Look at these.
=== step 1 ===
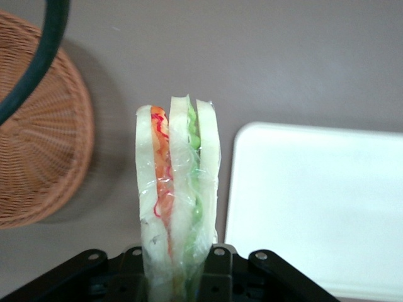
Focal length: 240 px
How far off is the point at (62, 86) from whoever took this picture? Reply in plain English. Its depth is about 0.348 metres.
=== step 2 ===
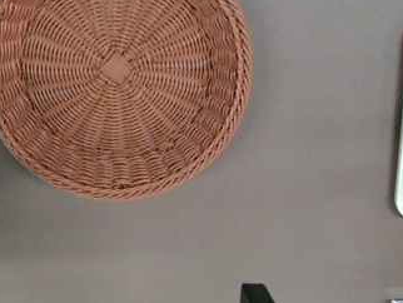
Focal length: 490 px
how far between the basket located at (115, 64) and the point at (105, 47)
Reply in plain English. Approximately 0.022 metres.
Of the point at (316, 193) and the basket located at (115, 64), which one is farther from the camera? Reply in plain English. The point at (316, 193) is further.
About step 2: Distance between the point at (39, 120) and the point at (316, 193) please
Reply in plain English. About 0.363 metres, straight-line.
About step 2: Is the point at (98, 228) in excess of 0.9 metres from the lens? No
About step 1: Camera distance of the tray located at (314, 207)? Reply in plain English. Maybe 0.379 metres.
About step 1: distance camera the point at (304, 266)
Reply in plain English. The point at (304, 266) sits about 0.393 metres away.
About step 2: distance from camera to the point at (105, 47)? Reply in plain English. The camera is 0.539 metres from the point at (105, 47).
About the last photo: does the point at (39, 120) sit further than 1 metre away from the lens No
